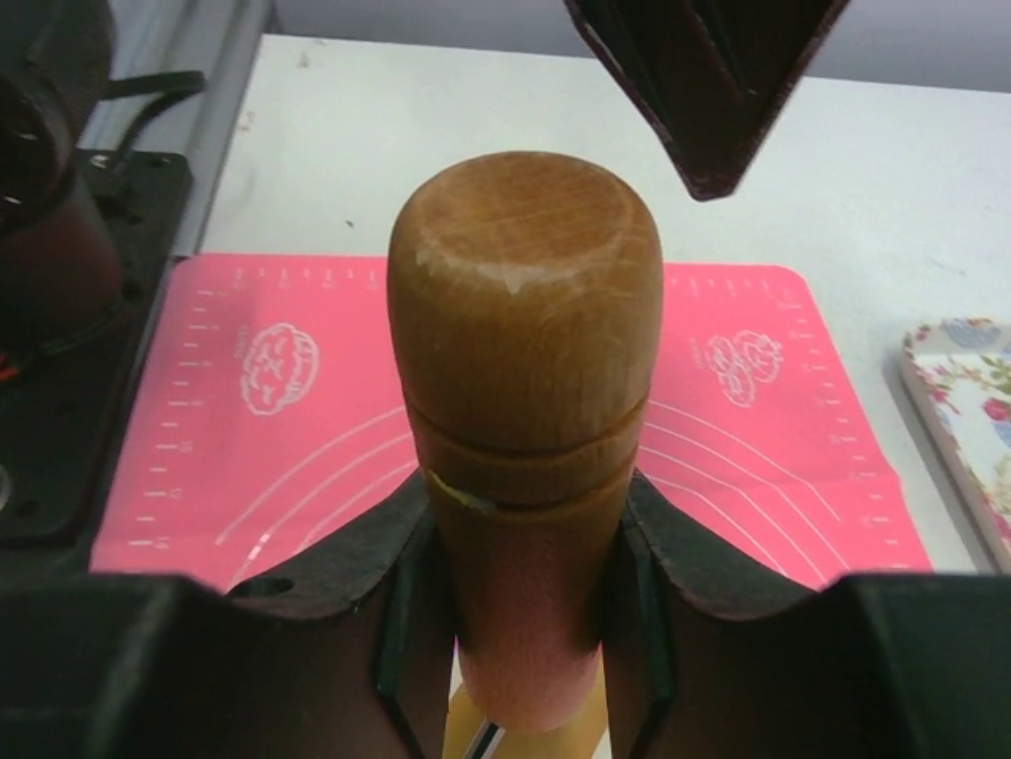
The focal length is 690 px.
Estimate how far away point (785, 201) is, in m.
0.395
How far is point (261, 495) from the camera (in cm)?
24.6
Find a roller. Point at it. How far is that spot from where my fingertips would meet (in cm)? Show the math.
Where the fingertips would meet: at (530, 462), depth ≈ 14.9 cm
Roller: at (523, 256), depth ≈ 6.3 cm
Ahead = object depth − fingertip depth = 6.3 − 14.9 = -8.6 cm
Right of the fingertips ≈ 0.1 cm
Down from the fingertips ≈ -2.9 cm
Total distance = √(ahead² + right² + down²) = √((-8.6)² + 0.1² + (-2.9)²) = 9.1 cm
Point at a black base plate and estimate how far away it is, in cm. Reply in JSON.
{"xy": [40, 422], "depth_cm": 24.1}
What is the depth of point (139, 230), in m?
0.303
